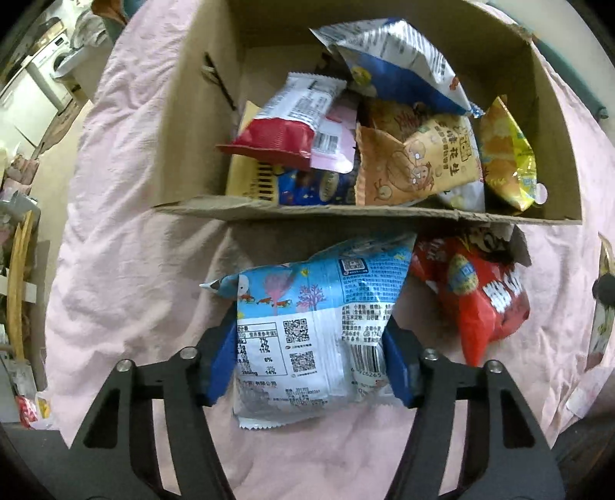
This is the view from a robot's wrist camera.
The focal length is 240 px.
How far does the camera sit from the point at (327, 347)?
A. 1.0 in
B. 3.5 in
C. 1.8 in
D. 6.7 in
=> B. 3.5 in
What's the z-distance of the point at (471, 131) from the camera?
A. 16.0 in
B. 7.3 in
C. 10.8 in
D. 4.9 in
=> D. 4.9 in
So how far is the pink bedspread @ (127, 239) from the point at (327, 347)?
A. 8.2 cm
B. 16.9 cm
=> B. 16.9 cm
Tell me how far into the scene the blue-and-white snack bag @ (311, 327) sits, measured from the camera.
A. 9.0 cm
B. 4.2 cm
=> A. 9.0 cm
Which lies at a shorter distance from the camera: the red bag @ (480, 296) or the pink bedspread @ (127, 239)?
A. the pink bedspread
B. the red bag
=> B. the red bag
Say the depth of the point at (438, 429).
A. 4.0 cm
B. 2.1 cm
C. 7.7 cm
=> A. 4.0 cm
